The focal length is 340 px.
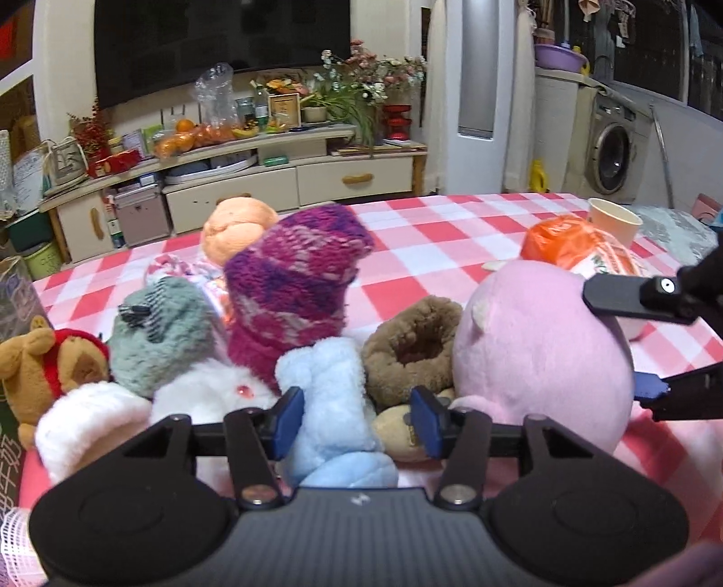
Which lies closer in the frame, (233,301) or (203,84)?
(233,301)

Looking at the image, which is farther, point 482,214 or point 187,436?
point 482,214

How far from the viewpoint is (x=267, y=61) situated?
3.388 ft

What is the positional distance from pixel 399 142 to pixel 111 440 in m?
1.425

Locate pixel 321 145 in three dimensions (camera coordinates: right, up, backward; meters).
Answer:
(-0.145, 0.636, -1.166)

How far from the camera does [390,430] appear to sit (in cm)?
14.1

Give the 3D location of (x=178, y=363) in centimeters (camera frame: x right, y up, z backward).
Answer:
(-9.5, -2.7, -15.7)

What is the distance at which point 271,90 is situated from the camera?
1115mm

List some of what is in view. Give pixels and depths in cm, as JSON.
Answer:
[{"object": "washing machine", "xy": [614, 156], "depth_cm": 123.3}, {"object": "big dark television", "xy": [222, 43], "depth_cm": 91.9}, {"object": "long low cabinet", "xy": [235, 180], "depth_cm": 107.5}, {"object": "red-checked cloth", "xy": [429, 244], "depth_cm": 33.6}, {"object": "blue plush", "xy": [332, 411], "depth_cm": 11.9}]

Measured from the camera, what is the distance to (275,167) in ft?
3.664

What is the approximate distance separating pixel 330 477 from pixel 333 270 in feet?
0.307

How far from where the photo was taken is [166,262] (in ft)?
0.760

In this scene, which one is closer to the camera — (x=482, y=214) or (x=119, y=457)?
(x=119, y=457)

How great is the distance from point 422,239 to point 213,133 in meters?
1.009

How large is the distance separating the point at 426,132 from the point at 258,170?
0.714 meters

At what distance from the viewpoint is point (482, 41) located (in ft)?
3.026

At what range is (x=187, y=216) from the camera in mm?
1072

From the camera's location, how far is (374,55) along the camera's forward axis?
1.143m
